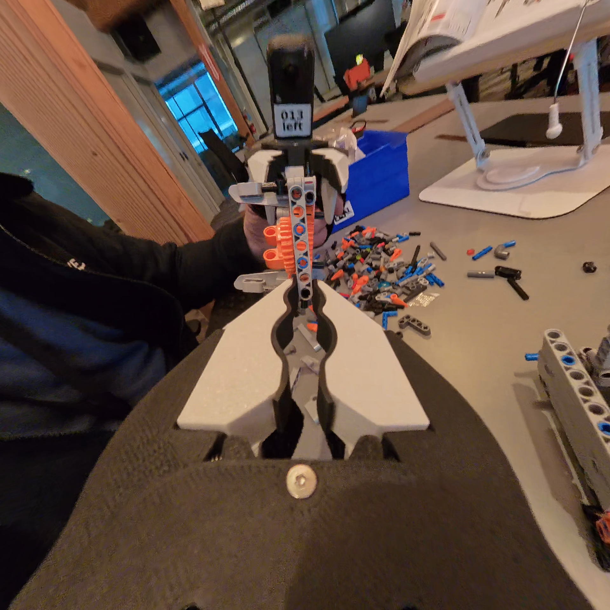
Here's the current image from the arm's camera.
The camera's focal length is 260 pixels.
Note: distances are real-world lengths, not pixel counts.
The direct distance between point (546, 168) and point (48, 452) works out to 0.639m.
The direct distance between point (518, 197) and point (200, 355) works out to 0.434m.
The direct distance between point (545, 393) and point (147, 268) works out to 0.482m.
